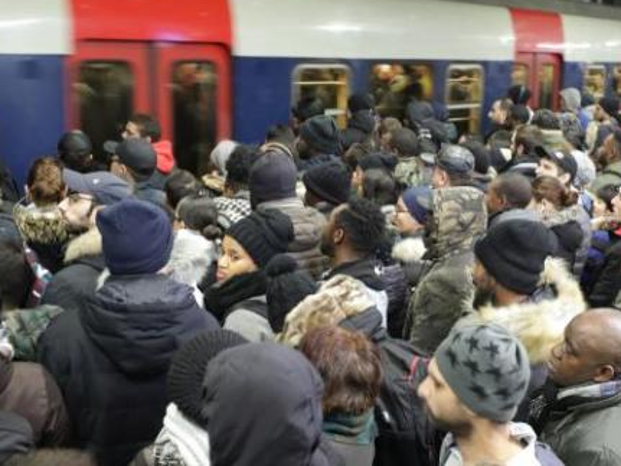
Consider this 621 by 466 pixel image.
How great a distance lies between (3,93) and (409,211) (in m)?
3.10

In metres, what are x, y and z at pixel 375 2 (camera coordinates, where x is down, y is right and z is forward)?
(-2.42, 0.70, 9.01)

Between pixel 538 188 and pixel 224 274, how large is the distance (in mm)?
2138

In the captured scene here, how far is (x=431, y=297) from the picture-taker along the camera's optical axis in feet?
11.7

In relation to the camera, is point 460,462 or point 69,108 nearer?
point 460,462

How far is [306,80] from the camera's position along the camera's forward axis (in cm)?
822

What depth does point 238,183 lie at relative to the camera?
5.13 metres

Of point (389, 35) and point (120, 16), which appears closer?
point (120, 16)

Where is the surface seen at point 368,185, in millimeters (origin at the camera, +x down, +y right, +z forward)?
(-285, 352, 5112)

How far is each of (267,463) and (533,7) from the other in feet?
36.7

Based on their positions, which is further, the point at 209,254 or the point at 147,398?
the point at 209,254

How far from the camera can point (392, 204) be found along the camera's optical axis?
17.0ft

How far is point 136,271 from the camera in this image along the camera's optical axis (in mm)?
2928

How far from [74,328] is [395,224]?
2303 mm

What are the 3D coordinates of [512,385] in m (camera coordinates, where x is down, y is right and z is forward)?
(0.39, 0.51, 2.09)

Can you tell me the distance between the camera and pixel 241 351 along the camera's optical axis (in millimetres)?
1943

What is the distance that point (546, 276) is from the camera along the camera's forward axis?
3439mm

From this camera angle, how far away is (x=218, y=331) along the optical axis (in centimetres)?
238

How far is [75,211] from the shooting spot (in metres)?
4.31

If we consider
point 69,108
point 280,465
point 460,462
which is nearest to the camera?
point 280,465

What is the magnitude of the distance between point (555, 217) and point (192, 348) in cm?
287

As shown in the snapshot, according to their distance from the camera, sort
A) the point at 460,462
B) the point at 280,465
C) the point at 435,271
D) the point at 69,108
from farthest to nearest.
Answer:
the point at 69,108 → the point at 435,271 → the point at 460,462 → the point at 280,465

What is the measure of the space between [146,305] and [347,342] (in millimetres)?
772
